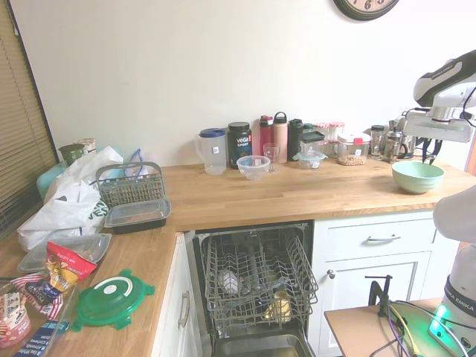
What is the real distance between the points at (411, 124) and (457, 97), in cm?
19.1
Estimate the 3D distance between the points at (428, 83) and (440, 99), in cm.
5.8
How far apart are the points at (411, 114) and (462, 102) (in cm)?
17.5
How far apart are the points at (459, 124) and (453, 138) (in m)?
0.049
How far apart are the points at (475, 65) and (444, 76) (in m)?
0.094
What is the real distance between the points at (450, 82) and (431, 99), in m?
0.096
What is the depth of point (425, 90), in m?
0.831
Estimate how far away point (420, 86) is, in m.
0.847
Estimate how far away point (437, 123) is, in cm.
97.0
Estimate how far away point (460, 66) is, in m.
0.703
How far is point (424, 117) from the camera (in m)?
0.979
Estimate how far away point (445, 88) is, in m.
0.769
